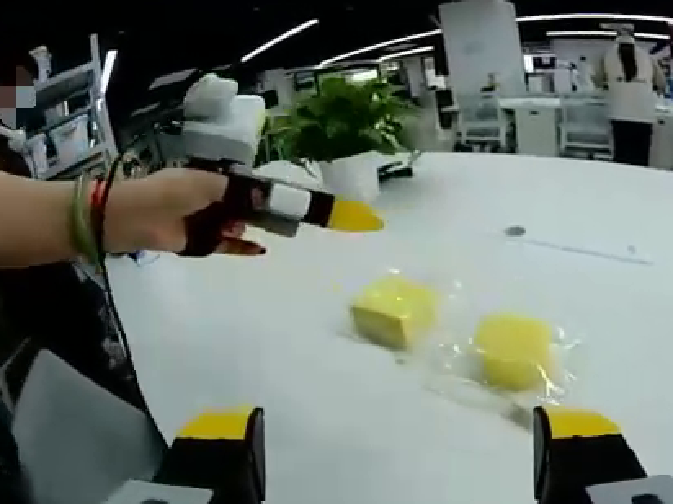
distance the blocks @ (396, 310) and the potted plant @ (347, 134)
Roughly 0.53 m.

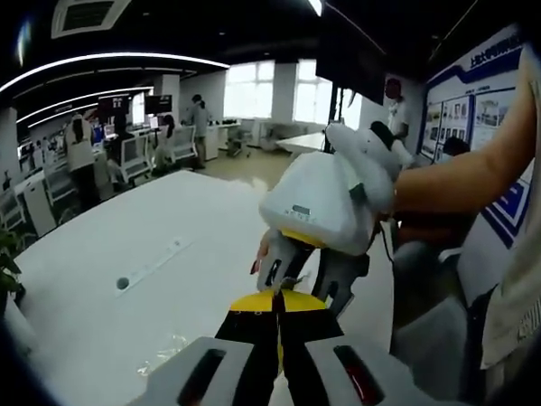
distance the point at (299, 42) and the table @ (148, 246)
Roughly 4.50 m.

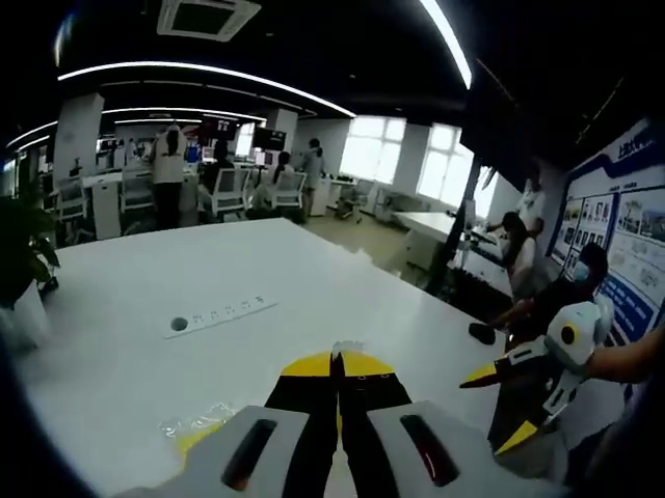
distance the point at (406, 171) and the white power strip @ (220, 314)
Roughly 4.98 m.

